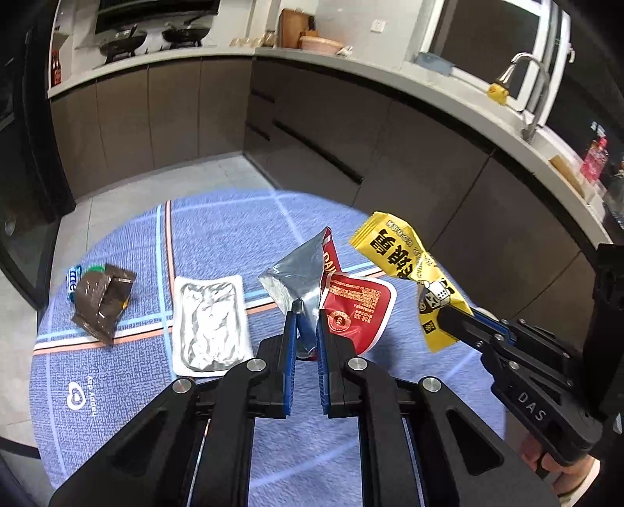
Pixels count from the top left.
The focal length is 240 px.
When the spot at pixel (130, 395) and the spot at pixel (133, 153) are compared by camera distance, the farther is the spot at pixel (133, 153).
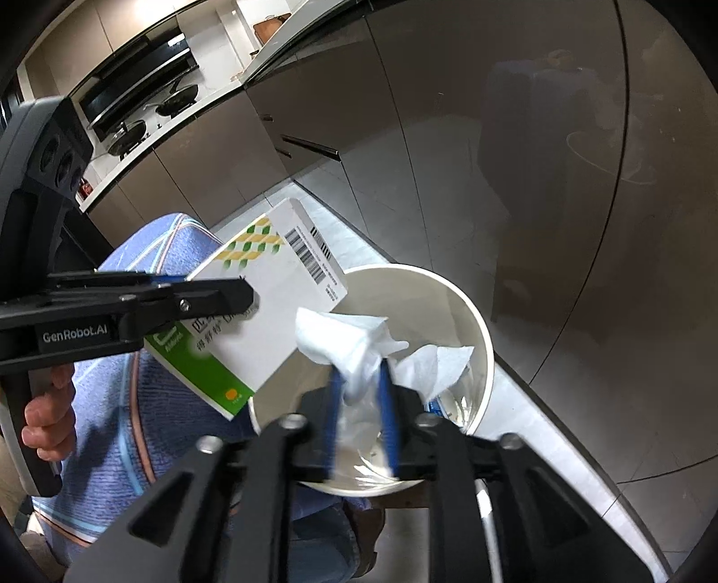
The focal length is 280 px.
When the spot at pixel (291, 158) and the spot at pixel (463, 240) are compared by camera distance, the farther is the spot at pixel (291, 158).
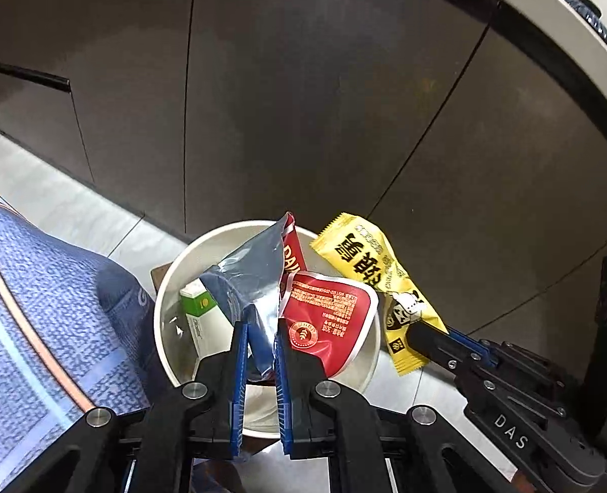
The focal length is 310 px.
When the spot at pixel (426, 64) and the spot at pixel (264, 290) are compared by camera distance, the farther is the spot at pixel (426, 64).
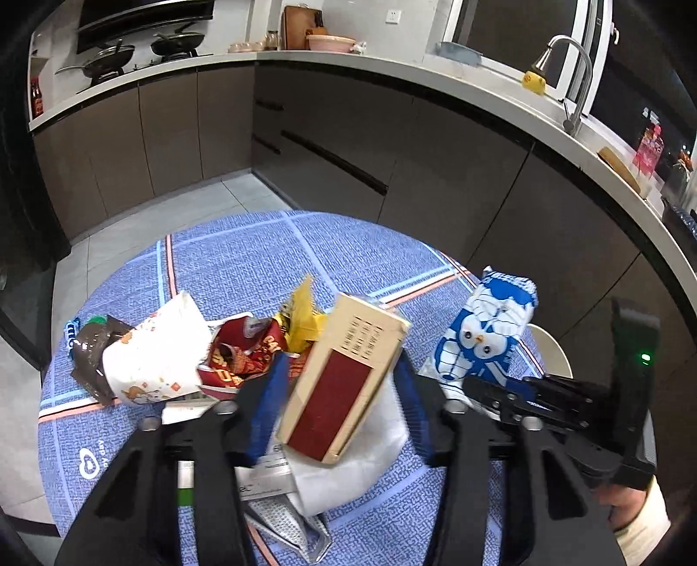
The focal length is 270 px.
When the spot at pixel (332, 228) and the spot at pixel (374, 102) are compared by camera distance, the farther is the spot at pixel (374, 102).
